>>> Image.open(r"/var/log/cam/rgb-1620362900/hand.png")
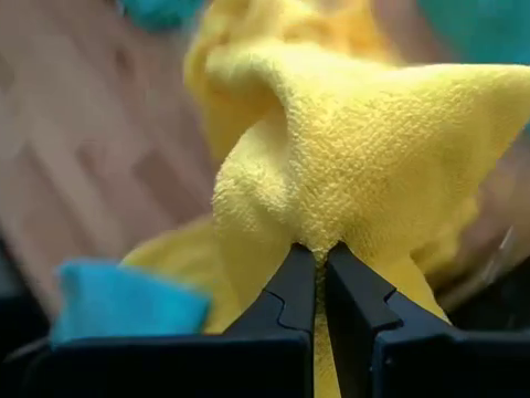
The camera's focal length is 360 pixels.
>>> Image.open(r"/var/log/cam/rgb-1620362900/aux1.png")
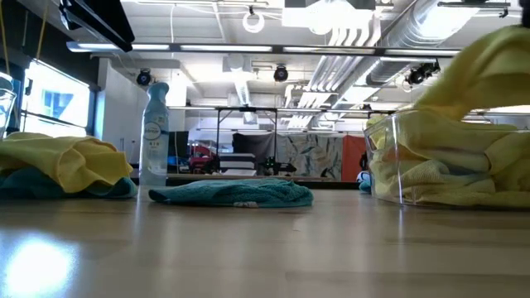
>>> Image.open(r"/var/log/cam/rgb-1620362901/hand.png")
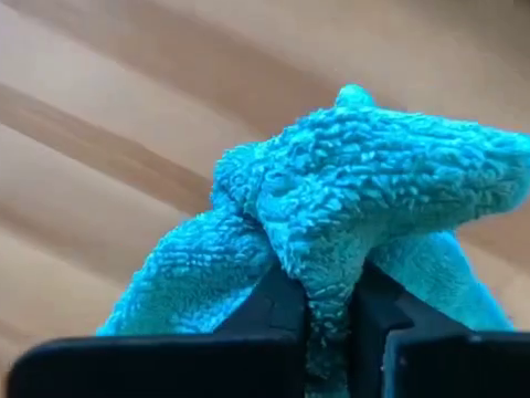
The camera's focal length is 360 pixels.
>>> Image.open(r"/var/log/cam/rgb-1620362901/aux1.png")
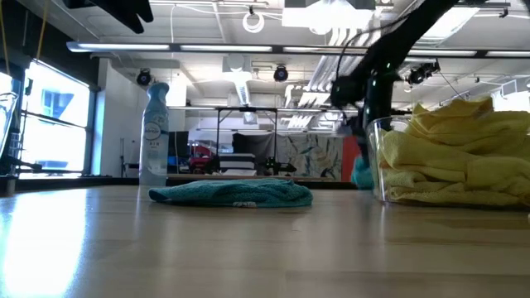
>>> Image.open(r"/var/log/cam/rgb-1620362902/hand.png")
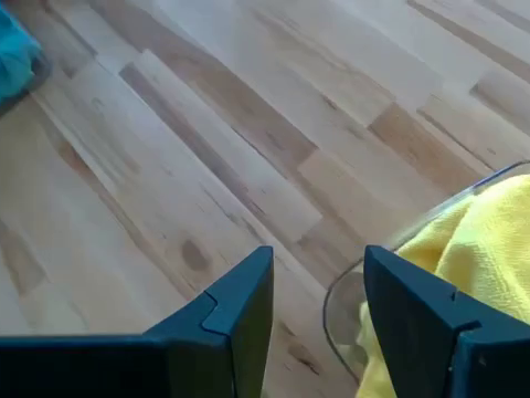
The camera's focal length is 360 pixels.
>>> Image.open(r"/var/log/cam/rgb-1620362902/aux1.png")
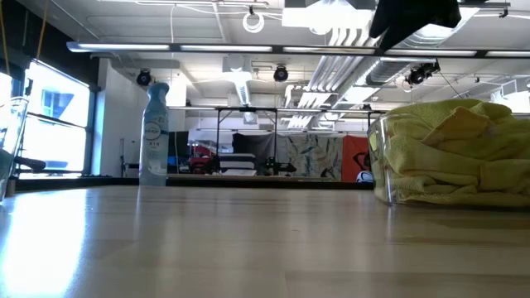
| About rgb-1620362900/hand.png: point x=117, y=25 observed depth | 413 millimetres |
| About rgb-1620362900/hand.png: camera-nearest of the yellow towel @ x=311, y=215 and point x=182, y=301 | the yellow towel @ x=311, y=215 |
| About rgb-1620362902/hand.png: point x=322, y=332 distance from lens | 291 millimetres |
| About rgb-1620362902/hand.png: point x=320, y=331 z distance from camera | 292 millimetres |
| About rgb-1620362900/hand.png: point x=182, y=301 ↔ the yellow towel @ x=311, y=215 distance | 284 millimetres |
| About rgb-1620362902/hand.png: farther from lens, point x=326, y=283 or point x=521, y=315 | point x=326, y=283 |
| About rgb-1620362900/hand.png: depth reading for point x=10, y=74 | 456 millimetres |
